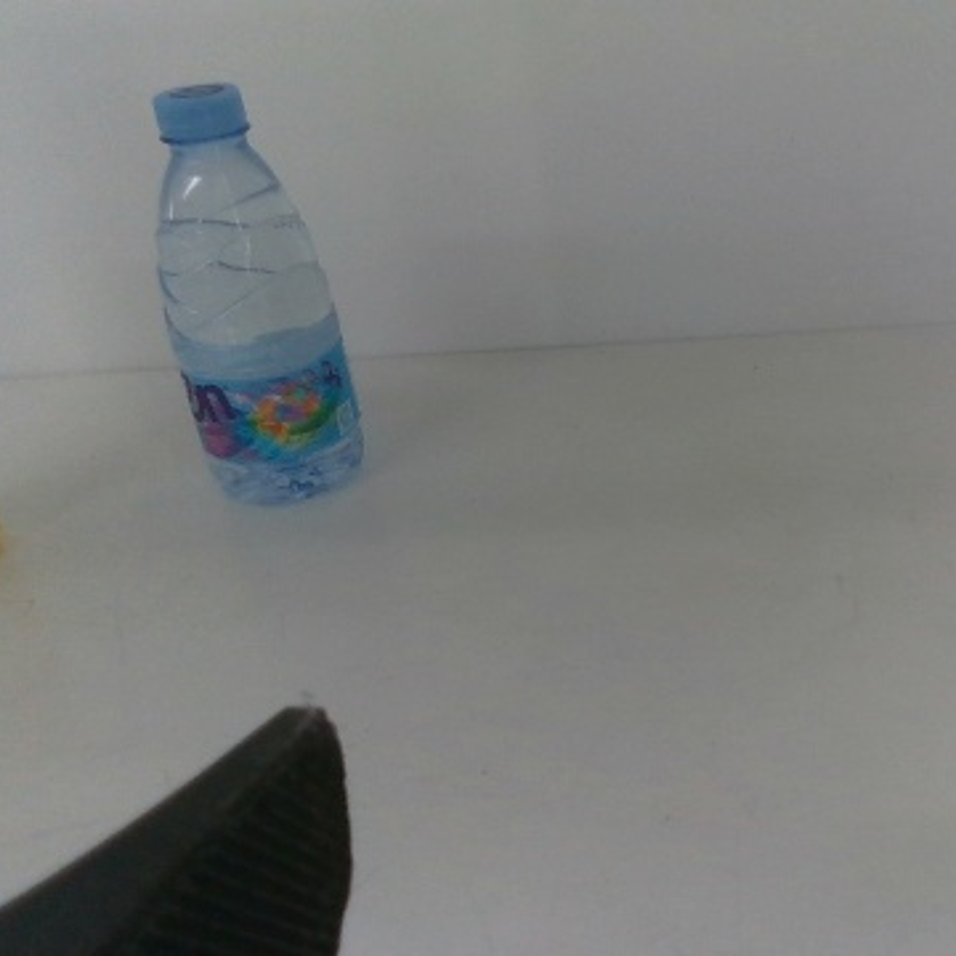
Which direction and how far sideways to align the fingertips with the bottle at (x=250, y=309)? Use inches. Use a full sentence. The side-to-side move that centers the gripper on the bottle at (x=250, y=309) is 6.5 inches left.
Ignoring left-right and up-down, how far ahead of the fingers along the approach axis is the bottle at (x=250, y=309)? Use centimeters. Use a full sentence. Along the gripper's pointing direction, the bottle at (x=250, y=309) lies ahead of the fingertips by 36.8 centimeters.
